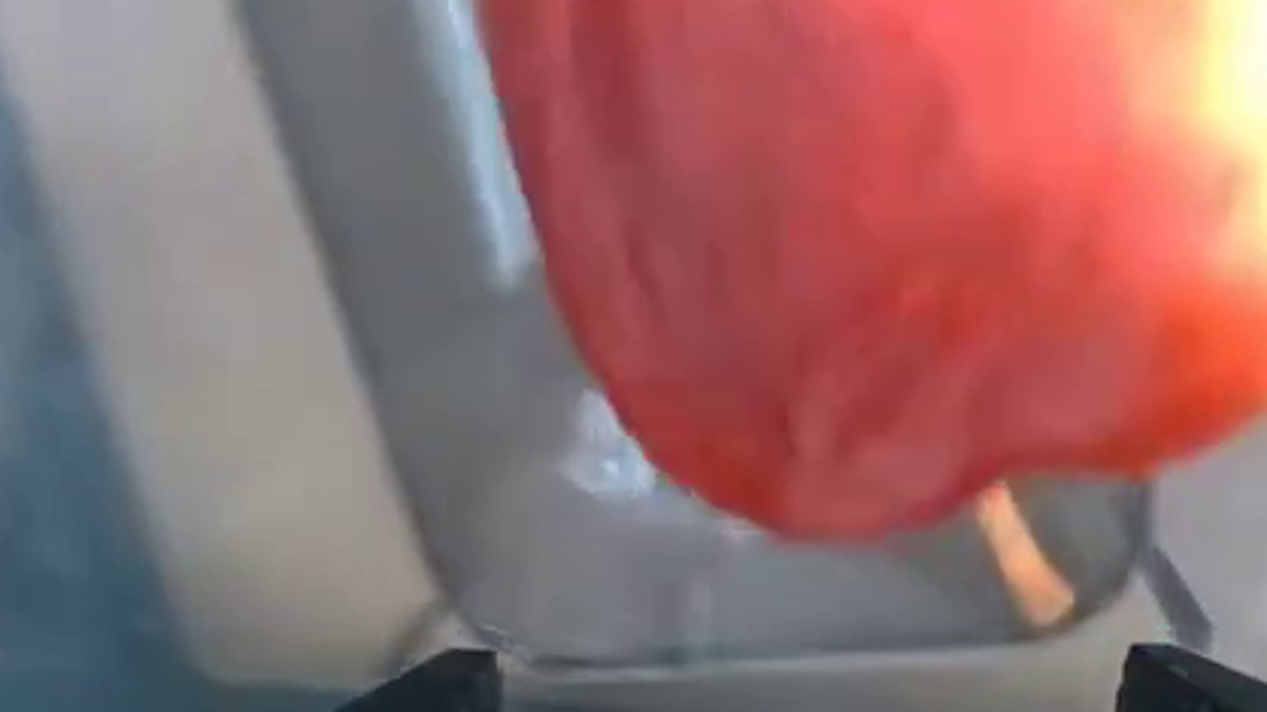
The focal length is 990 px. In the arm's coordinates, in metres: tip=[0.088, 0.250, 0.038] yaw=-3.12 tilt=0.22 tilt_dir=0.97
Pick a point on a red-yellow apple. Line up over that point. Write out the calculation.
Red-yellow apple: pixel (938, 210)
Where the gripper would land: (842, 479)
Offset right in the image ≈ 0.006 m
Offset up in the image ≈ 0.052 m
Image right, in the arm's axes = (cos(yaw), sin(yaw)) = (cos(-3.12), sin(-3.12)) = (-1.000, -0.022)
Image up, in the arm's axes = (-sin(yaw), cos(yaw)) = (0.022, -1.000)
Move = offset right × image right + offset up × image up = 0.006 × (-1.000, -0.022) + 0.052 × (0.022, -1.000) = (-0.005, -0.052) m
Target = tip + move = (0.088, 0.250) + (-0.005, -0.052) = (0.083, 0.198) m
Distance to move = √((-0.005)² + (-0.052)²) = 0.052 m
Lined up to begin with (within 0.02 m)? 0.052 ≥ 0.02, so no
